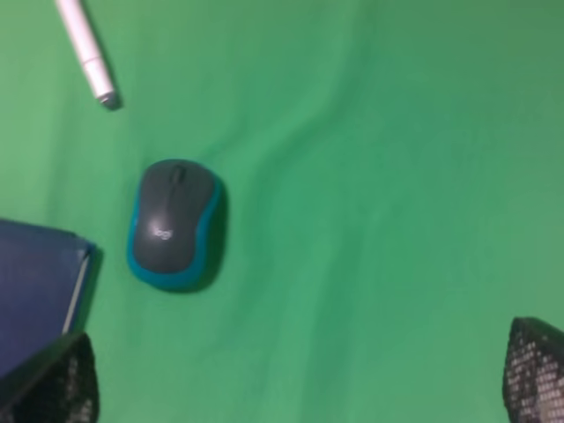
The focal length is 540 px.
nearer the camera, the notebook located at x=46, y=262 or the pen located at x=75, y=21:
notebook
the mouse located at x=177, y=198 - width (inches):
2.1
longest extent of the mouse located at x=177, y=198 (inches):
3.8
